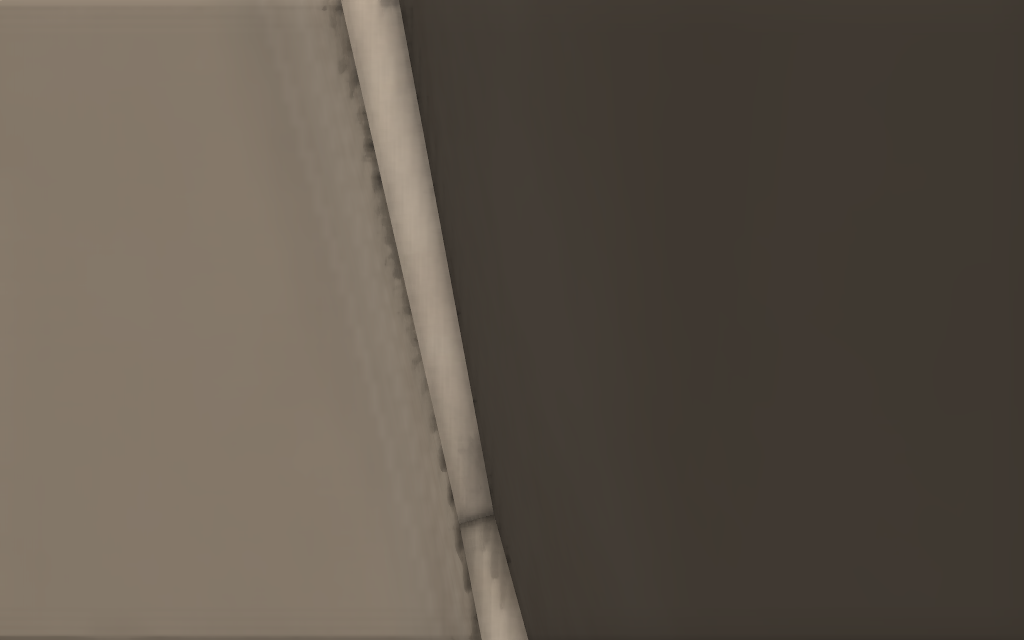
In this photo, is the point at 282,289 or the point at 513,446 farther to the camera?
the point at 513,446

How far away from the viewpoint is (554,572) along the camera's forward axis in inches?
17.15

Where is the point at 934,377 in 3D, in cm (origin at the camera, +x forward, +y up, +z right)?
(6.5, -0.7, 5.1)

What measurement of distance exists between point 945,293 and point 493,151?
0.274 m

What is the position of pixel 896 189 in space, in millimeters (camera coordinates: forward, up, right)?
(65, 16, 46)

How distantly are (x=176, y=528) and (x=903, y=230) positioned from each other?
8.2cm

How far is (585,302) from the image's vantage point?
0.199 m

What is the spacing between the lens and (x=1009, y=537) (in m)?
0.060

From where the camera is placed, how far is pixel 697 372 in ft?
0.409

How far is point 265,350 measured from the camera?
0.074 metres

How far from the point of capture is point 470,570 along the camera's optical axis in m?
1.102

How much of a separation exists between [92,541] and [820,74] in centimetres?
9.0

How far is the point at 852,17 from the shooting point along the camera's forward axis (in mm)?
66

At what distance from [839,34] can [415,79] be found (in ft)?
2.631

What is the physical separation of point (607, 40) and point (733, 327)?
7.9 centimetres

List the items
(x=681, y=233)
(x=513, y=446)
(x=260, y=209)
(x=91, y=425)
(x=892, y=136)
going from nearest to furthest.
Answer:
(x=91, y=425), (x=892, y=136), (x=260, y=209), (x=681, y=233), (x=513, y=446)

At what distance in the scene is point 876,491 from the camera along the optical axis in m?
0.078

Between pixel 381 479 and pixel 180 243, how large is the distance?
0.116 meters

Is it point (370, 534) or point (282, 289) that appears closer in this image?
point (282, 289)

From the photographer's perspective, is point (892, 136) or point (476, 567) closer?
point (892, 136)

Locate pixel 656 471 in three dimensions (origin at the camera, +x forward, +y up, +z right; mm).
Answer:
(164, -46, 44)

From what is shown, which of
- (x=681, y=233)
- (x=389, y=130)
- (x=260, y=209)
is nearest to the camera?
(x=260, y=209)

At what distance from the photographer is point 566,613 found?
41.8 cm
